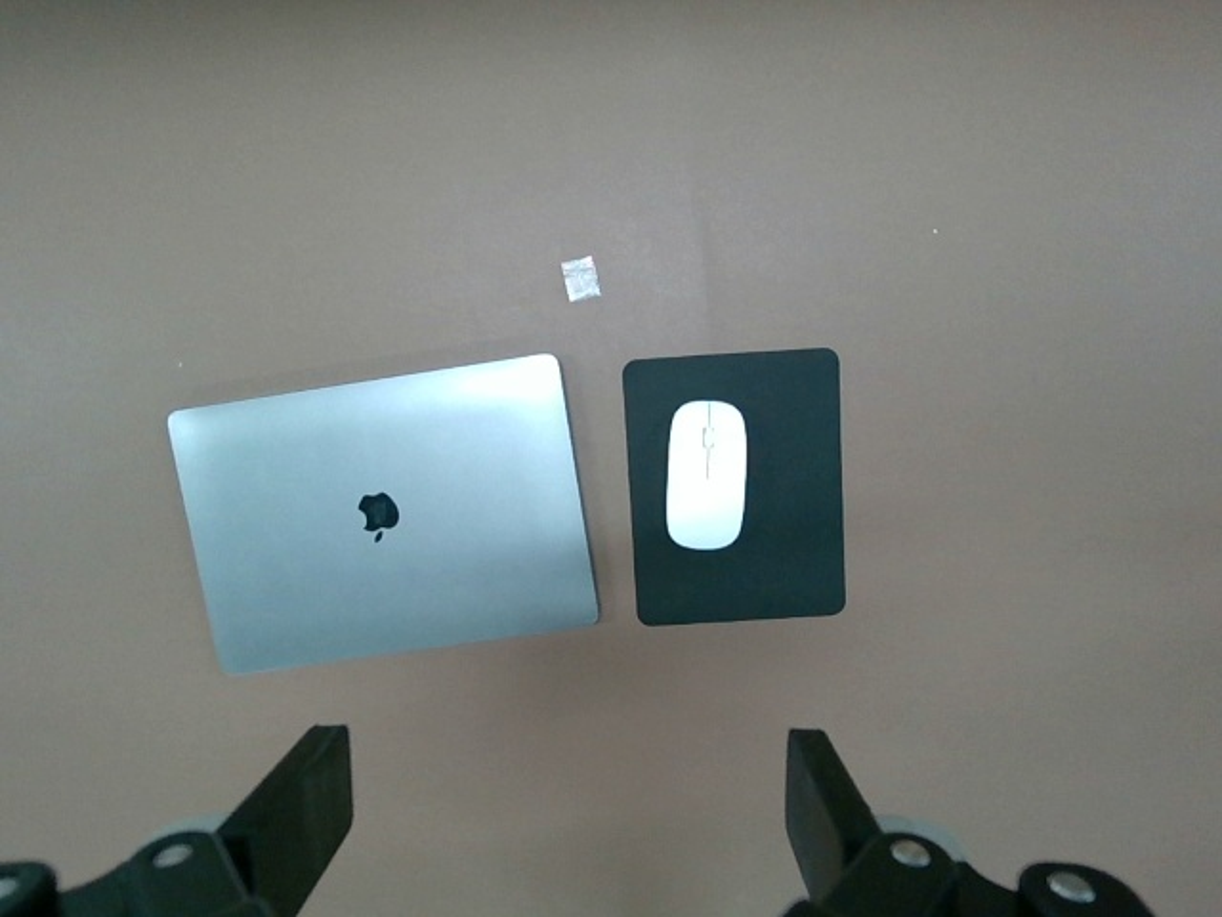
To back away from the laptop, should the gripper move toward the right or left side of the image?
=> right
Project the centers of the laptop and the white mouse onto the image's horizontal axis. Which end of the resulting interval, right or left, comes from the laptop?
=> left
